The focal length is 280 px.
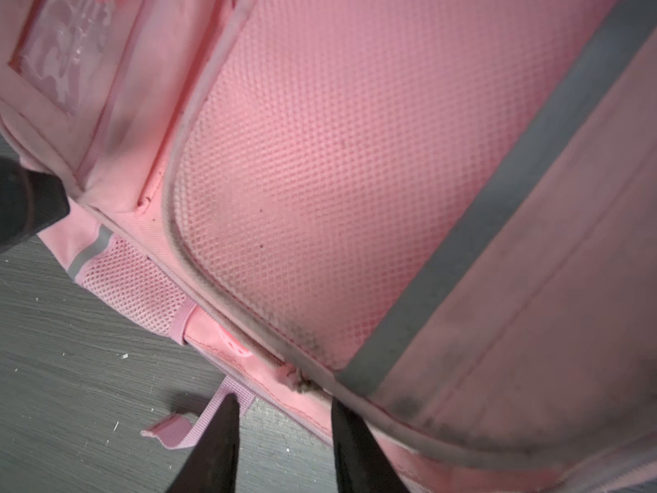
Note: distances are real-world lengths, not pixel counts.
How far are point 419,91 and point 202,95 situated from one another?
71 mm

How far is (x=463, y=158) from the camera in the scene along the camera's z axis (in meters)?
0.083

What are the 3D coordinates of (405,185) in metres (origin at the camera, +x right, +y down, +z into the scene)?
(0.022, -0.017, 0.085)

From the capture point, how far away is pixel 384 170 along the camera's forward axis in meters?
0.085

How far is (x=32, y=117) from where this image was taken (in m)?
0.111

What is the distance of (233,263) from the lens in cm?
9.7

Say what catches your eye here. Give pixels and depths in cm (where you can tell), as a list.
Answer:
- grey reflective strip (508, 192): 8.0 cm
- mesh panel (316, 171)

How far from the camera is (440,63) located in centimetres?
8.3

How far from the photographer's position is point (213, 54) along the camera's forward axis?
9.2 cm

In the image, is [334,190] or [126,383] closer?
[334,190]

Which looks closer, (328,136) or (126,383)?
(328,136)

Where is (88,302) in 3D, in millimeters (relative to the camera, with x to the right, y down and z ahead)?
(-213, 47, 218)

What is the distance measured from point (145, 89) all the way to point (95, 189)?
4.5 cm

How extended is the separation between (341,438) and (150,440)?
0.217m

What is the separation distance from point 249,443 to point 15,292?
0.888 feet

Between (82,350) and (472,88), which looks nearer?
(472,88)

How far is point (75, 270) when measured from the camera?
0.478 feet

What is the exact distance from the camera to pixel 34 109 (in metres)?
0.111
